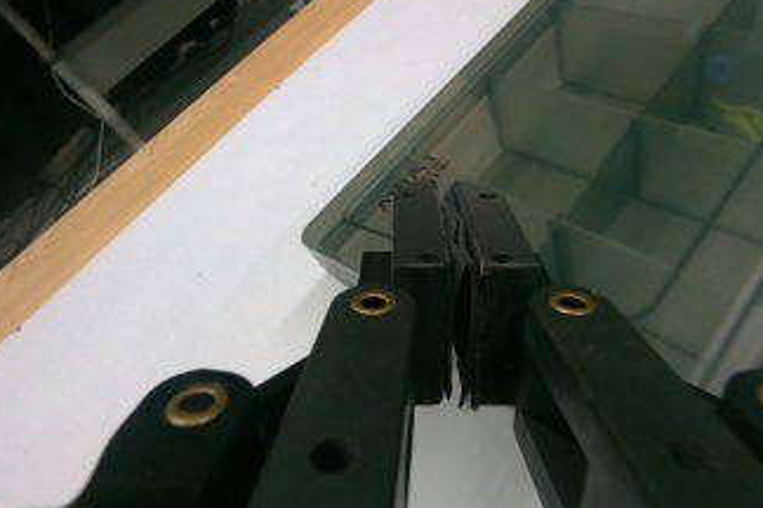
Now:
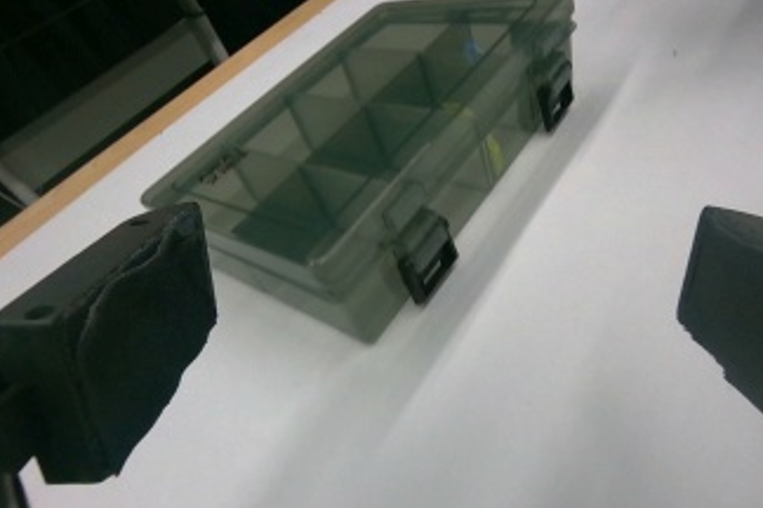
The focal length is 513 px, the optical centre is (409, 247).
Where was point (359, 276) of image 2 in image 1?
hidden
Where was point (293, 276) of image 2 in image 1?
hidden
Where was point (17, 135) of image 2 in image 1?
[82, 35]
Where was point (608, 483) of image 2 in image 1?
out of view
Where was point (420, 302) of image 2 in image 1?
hidden
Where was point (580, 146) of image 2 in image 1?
out of view
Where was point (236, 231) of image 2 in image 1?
hidden
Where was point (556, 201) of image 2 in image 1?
out of view
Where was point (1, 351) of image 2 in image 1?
on the gripper
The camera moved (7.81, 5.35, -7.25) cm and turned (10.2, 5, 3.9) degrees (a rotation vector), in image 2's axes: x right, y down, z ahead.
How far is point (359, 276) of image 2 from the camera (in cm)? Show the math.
Match in image 1: hidden, so can't triangulate
Depth by eye ≈ 17.8 cm
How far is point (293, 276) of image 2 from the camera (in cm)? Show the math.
Match in image 1: hidden, so can't triangulate
Depth by eye ≈ 18.3 cm
